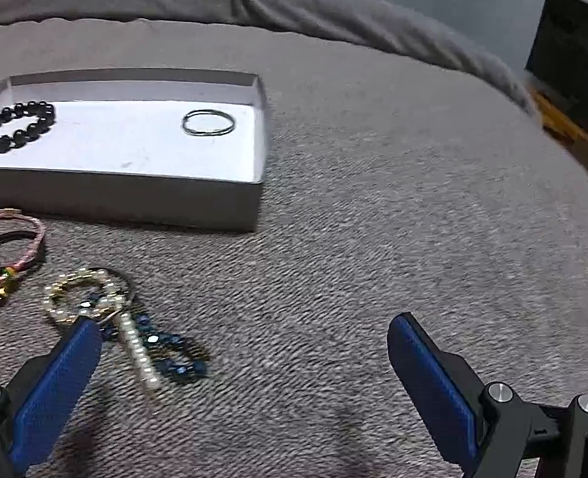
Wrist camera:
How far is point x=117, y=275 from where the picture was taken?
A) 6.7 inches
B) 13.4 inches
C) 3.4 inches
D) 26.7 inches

A) 6.7 inches

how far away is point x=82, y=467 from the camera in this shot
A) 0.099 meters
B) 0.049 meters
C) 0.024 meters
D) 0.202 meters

A) 0.099 meters

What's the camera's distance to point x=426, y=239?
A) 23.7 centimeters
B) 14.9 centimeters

A) 23.7 centimeters

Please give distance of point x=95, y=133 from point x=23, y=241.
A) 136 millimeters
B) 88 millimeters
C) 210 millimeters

A) 136 millimeters

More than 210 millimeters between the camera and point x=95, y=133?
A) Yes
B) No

A) Yes

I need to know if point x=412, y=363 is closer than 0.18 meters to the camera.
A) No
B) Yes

B) Yes

